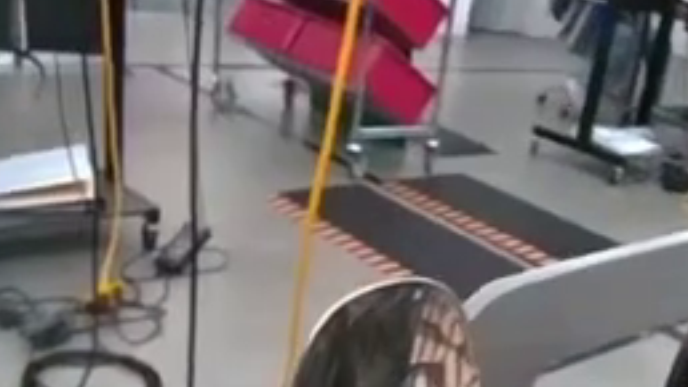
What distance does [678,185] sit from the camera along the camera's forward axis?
394.8cm

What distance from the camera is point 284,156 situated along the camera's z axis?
3.821m

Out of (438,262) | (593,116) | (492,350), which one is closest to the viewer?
(492,350)

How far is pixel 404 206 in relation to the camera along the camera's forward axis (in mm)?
3347

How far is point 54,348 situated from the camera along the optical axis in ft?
6.968

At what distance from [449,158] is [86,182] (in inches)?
71.56

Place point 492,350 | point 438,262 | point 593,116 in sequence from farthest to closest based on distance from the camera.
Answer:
point 593,116
point 438,262
point 492,350

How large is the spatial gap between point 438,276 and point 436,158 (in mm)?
1308

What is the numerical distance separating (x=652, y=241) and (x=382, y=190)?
3.314m

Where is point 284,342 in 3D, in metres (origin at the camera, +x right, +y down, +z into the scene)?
(-0.149, 0.388, 2.261)

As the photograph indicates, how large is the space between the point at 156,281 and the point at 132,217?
1.169 ft

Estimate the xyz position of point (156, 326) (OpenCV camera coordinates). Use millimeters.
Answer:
(-469, 344, 2279)

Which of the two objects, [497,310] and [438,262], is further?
[438,262]

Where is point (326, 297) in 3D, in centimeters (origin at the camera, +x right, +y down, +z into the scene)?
(-4.4, 30.1, 251.1)

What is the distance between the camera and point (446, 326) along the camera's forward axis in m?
0.137

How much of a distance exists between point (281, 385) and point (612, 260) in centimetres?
194.6

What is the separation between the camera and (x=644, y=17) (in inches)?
160.75

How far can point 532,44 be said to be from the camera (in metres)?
5.766

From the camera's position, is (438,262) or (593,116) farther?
(593,116)

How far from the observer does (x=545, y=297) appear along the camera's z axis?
163mm

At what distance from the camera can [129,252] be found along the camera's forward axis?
2.672 metres

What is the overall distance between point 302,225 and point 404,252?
1.292ft
